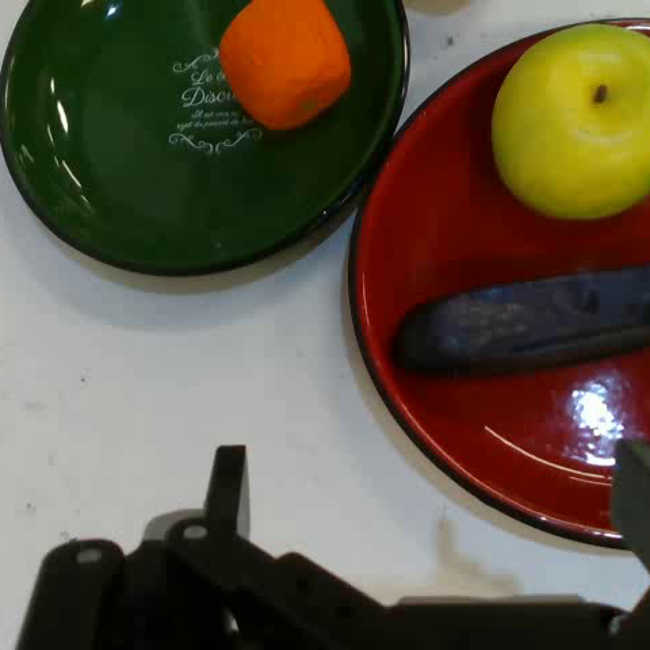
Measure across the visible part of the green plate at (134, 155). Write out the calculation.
True span ≈ 21.5 cm
Edge pixels: (0, 137), (390, 137)
Span in pixels = 390 − 0 = 390 px
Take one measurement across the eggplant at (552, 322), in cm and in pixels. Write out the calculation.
True span ≈ 3.9 cm
Edge pixels: (546, 279), (559, 365)
Span in pixels = √((559 − 546)² + (365 − 279)²) = 87 px
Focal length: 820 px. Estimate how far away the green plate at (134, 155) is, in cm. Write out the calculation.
Distance = focal length × true span / span in pixels = 820 × 21.5 / 390 = 45.2 cm
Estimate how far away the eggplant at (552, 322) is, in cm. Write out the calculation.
Distance = focal length × true span / span in pixels = 820 × 3.9 / 87 = 36.8 cm
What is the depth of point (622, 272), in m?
0.366
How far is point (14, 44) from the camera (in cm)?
47.2
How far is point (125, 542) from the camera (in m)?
0.411
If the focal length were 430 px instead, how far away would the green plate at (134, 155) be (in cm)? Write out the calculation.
Distance = focal length × true span / span in pixels = 430 × 21.5 / 390 = 23.7 cm
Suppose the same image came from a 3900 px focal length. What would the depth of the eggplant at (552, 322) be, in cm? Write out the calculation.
Distance = focal length × true span / span in pixels = 3900 × 3.9 / 87 = 174.8 cm
